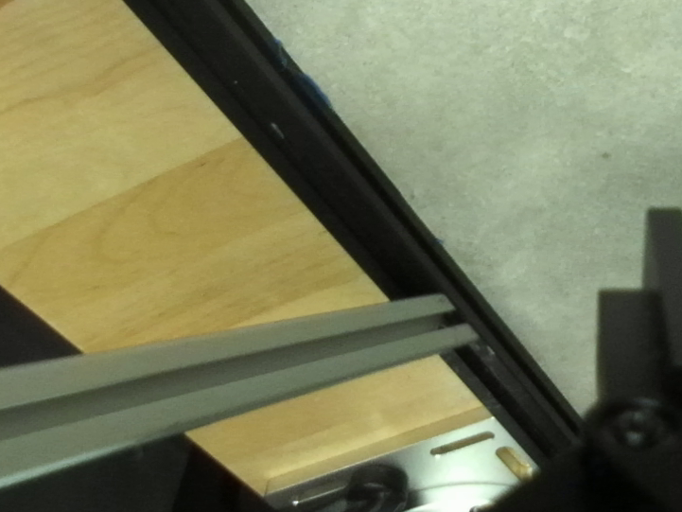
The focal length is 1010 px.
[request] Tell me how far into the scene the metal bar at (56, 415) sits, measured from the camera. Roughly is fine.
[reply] Approximately 0.20 m.
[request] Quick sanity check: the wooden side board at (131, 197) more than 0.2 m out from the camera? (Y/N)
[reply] Y
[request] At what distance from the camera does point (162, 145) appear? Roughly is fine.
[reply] It's 0.35 m away.
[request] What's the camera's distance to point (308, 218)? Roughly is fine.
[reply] I'd estimate 0.37 m.
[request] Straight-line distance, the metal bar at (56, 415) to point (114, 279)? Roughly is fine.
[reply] I get 0.20 m.
